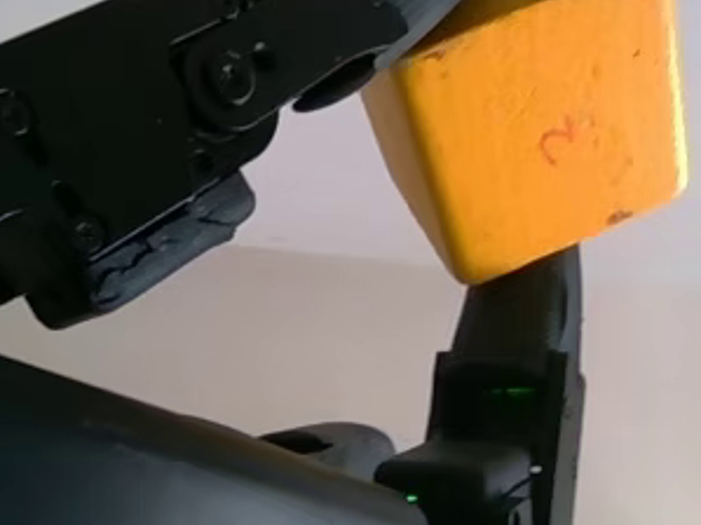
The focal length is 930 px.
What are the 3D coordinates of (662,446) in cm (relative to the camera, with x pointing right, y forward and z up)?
(27.6, 81.1, -16.3)

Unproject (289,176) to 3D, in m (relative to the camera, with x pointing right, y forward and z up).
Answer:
(-0.035, 0.538, 0.050)

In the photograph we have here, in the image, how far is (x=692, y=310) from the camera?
29.97 inches

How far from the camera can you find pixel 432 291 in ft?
2.34

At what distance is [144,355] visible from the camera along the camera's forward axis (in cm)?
61.3

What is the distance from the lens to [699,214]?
22.51 inches

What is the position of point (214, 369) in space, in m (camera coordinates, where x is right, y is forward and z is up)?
(-0.093, 0.634, -0.073)

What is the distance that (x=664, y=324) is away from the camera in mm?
777

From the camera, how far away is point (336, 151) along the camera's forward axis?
50.3 centimetres

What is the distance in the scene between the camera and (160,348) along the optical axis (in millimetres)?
619

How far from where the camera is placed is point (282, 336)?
2.151 ft

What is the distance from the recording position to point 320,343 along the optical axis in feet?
2.20
